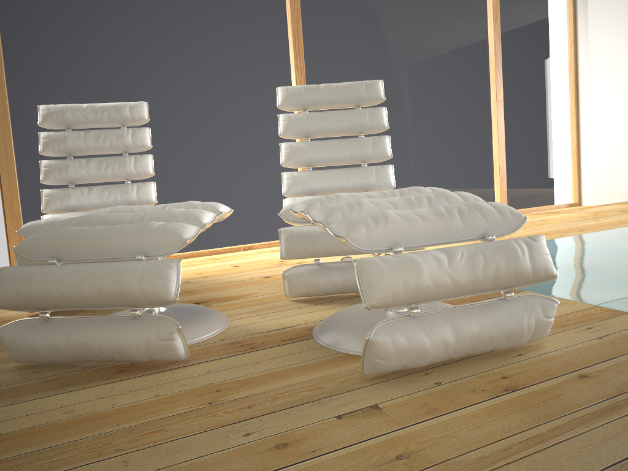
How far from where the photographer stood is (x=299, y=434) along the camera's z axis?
42.3 inches

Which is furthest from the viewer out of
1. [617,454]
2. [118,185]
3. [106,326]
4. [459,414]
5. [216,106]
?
[216,106]

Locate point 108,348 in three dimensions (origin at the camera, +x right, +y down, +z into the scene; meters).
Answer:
(-0.57, 0.35, 1.50)

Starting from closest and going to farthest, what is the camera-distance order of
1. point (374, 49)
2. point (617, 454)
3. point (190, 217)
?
point (617, 454), point (190, 217), point (374, 49)

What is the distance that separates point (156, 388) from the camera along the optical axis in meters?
1.37

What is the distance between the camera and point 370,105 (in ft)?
9.41

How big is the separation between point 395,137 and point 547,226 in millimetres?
1297

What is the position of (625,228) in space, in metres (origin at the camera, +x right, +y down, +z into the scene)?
(2.02, 0.06, 3.51)

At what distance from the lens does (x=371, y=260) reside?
1.29m

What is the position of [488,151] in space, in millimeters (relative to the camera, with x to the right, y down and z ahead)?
(1503, -586, 4683)

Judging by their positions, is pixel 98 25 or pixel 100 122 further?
pixel 98 25

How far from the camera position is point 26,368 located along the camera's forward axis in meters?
1.59

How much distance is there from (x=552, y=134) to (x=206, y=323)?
424cm

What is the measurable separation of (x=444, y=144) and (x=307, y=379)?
3.46 m

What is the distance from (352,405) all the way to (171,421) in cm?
39

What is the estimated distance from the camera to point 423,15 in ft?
14.2

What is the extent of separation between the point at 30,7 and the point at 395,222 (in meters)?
2.81

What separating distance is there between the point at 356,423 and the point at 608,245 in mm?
2404

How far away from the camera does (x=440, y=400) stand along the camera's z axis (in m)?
1.18

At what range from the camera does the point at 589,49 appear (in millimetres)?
4955

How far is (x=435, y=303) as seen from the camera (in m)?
1.79

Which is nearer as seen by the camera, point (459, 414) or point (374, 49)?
point (459, 414)

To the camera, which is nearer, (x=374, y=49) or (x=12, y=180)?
(x=12, y=180)
